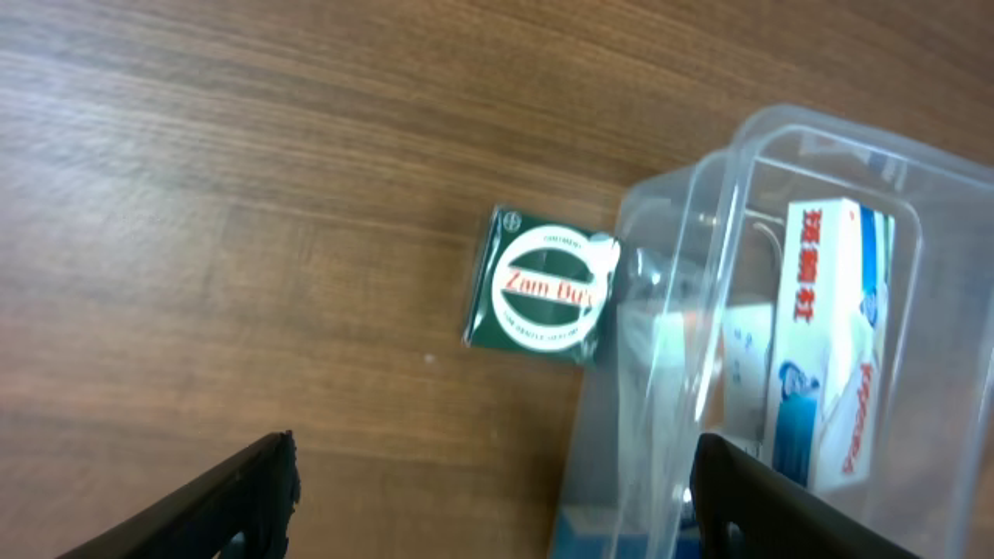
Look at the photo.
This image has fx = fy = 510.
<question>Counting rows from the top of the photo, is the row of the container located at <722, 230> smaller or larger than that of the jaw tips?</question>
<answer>smaller</answer>
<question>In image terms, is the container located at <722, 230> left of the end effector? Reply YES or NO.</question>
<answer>NO</answer>
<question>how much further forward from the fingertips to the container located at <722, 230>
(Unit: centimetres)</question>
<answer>8.8 centimetres</answer>
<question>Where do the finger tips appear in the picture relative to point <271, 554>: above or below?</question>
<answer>above</answer>
